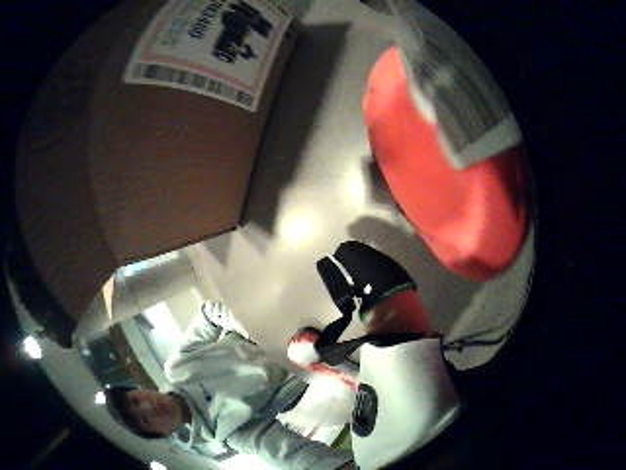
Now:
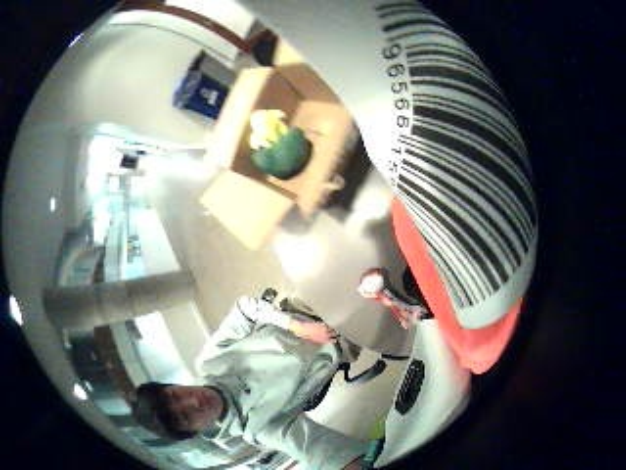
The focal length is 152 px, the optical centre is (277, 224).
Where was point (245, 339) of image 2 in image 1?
[209, 346]
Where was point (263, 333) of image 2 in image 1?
[227, 340]
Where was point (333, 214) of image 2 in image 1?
[255, 227]
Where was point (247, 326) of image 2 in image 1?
[212, 331]
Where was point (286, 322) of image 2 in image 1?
[250, 334]
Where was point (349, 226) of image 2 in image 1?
[283, 252]
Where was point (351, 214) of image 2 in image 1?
[284, 229]
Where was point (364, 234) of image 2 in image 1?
[312, 270]
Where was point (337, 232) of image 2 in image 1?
[265, 259]
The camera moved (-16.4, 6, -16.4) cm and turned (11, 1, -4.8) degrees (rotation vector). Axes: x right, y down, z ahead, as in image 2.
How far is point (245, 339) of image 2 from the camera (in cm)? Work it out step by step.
Same point in image 1: (209, 346)
Lens distortion: too large to triangulate
Estimated depth ≈ 50.1 cm
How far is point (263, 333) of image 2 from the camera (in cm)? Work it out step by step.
Same point in image 1: (227, 340)
Lens distortion: too large to triangulate
Estimated depth ≈ 52.4 cm
